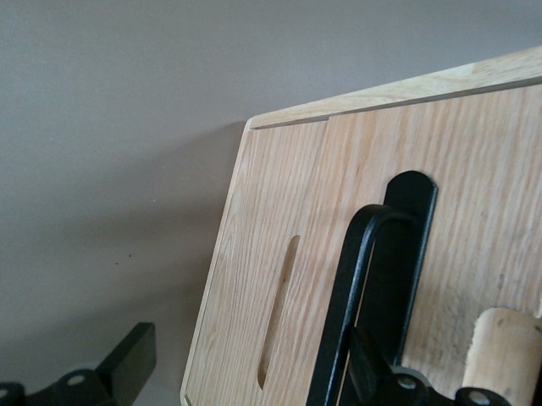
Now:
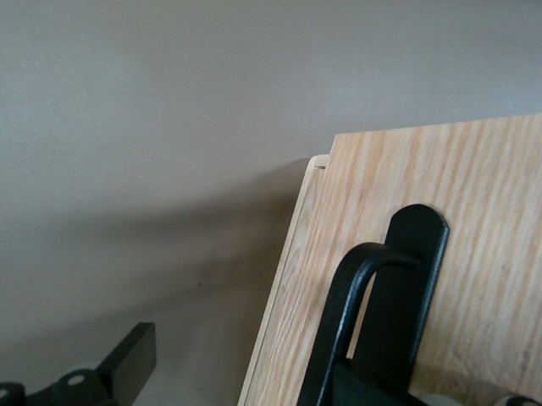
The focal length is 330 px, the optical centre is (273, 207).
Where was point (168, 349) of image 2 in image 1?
[100, 326]
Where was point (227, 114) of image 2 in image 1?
[148, 72]
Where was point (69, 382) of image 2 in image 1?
on the gripper
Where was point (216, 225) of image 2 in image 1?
[144, 192]
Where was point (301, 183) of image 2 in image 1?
[238, 147]
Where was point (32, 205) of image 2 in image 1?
out of view
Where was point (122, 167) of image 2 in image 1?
[27, 129]
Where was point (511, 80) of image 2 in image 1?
[452, 44]
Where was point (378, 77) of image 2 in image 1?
[314, 36]
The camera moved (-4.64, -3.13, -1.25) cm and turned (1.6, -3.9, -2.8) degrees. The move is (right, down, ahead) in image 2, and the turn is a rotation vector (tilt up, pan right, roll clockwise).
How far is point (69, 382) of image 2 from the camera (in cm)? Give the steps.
Match in image 1: it moves with the camera, so can't triangulate
Estimated depth ≈ 9.9 cm
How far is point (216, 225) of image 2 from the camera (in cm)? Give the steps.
Match in image 1: (144, 192)
Lens distortion: small
With the camera's turn undone = (144, 192) rotated by (-1.6, 3.9, 2.8) degrees = (170, 196)
Shift in x = 170 − 216 = -46 px
Pixels from centre = 170 − 273 = -103 px
Depth = (focal length × move right − pixels from centre × move ahead) / shift = (330 × (-4.64) − (-103) × (-1.25)) / (-46) = (-1531.2 − 128.75) / (-46) = -1659.95 / (-46) = 36.1 cm
